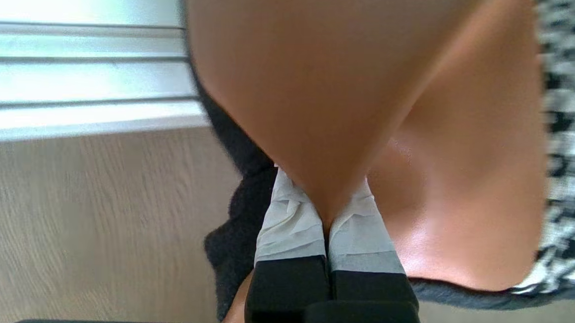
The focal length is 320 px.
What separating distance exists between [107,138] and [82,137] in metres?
0.027

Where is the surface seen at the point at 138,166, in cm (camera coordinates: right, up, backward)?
(-19.1, -0.6, -40.9)

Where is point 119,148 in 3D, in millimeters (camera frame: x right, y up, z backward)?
(-211, 16, -401)

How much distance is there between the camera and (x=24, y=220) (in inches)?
14.69

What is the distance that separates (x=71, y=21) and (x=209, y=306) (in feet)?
1.347

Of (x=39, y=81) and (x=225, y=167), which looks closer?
(x=39, y=81)

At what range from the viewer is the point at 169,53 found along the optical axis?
14.04 inches

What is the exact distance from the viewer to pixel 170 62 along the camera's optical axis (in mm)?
360

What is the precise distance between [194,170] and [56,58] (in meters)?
0.196

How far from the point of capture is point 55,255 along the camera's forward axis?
0.392 meters

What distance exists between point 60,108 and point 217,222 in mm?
237

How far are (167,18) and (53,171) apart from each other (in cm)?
22.7

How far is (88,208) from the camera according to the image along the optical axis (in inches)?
15.60

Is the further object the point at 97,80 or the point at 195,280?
the point at 195,280

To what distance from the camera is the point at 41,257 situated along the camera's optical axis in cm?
38.7

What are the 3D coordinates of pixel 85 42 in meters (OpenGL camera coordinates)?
(-0.206, 0.121, -0.323)

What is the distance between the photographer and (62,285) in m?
0.401

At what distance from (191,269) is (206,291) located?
4.6cm

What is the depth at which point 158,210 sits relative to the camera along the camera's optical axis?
0.427 metres

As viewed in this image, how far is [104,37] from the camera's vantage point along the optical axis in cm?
32.8
